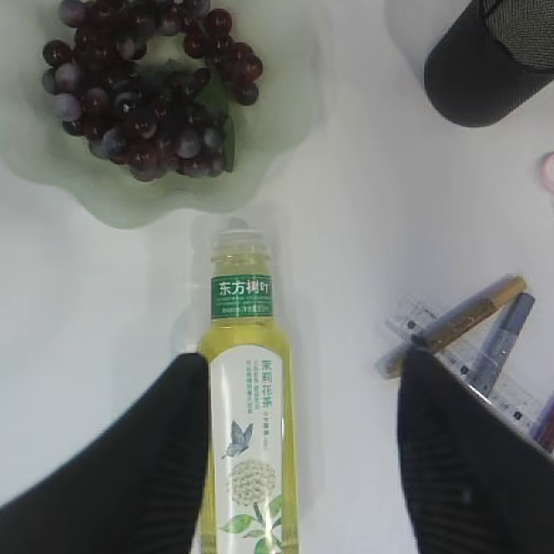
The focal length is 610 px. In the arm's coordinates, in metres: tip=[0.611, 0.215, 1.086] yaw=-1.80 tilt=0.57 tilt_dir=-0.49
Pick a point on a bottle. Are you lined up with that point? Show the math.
Bottle: at (250, 507)
Spot straight below the gripper: (226, 362)
Error right in the image ~ 0.016 m
Error up in the image ~ -0.082 m
Image right, in the arm's axes = (cos(yaw), sin(yaw)) = (cos(-1.80), sin(-1.80)) = (-0.227, -0.974)
Image up, in the arm's axes = (-sin(yaw), cos(yaw)) = (0.974, -0.227)
Move = error right * image right + error up * image up = 0.016 * (-0.227, -0.974) + (-0.082) * (0.974, -0.227) = (-0.083, 0.003) m
Goal = tip + move = (0.611, 0.215) + (-0.083, 0.003) = (0.528, 0.218) m
Distance to move = sqrt((-0.083)**2 + 0.003**2) = 0.083 m
Lined up (within 0.02 m)? 0.083 >= 0.02, so no
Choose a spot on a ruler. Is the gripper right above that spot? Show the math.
Ruler: at (508, 398)
Spot straight below the gripper: (226, 362)
Error right in the image ~ 0.208 m
Error up in the image ~ -0.025 m
Image right, in the arm's axes = (cos(yaw), sin(yaw)) = (cos(-1.80), sin(-1.80)) = (-0.227, -0.974)
Image up, in the arm's axes = (-sin(yaw), cos(yaw)) = (0.974, -0.227)
Move = error right * image right + error up * image up = 0.208 * (-0.227, -0.974) + (-0.025) * (0.974, -0.227) = (-0.072, -0.197) m
Goal = tip + move = (0.611, 0.215) + (-0.072, -0.197) = (0.539, 0.018) m
Distance to move = sqrt((-0.072)**2 + (-0.197)**2) = 0.210 m
Lined up (within 0.02 m)? 0.210 >= 0.02, so no
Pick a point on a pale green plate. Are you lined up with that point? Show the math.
Pale green plate: at (16, 20)
Spot straight below the gripper: (226, 362)
Error right in the image ~ -0.141 m
Error up in the image ~ 0.217 m
Image right, in the arm's axes = (cos(yaw), sin(yaw)) = (cos(-1.80), sin(-1.80)) = (-0.227, -0.974)
Image up, in the arm's axes = (-sin(yaw), cos(yaw)) = (0.974, -0.227)
Move = error right * image right + error up * image up = -0.141 * (-0.227, -0.974) + 0.217 * (0.974, -0.227) = (0.243, 0.088) m
Goal = tip + move = (0.611, 0.215) + (0.243, 0.088) = (0.854, 0.303) m
Distance to move = sqrt(0.243**2 + 0.088**2) = 0.258 m
Lined up (within 0.02 m)? 0.258 >= 0.02, so no
